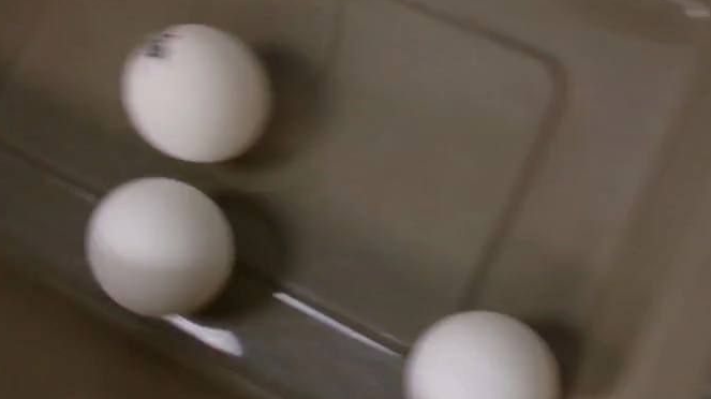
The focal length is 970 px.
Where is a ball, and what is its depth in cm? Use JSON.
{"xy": [196, 84], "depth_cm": 28.2}
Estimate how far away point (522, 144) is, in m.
0.296
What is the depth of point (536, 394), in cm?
24.7
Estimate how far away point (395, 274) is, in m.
0.298
